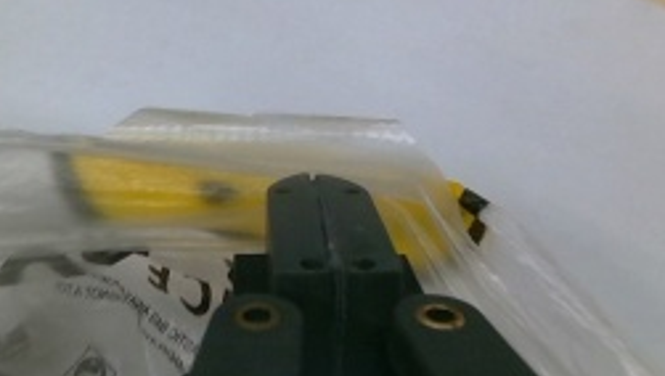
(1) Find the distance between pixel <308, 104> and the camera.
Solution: Around 24.8 centimeters.
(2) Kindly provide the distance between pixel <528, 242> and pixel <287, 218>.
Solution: It's about 13.1 centimeters.
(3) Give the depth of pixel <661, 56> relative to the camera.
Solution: 25.1 centimeters, roughly.
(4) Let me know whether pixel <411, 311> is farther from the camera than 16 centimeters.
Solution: No
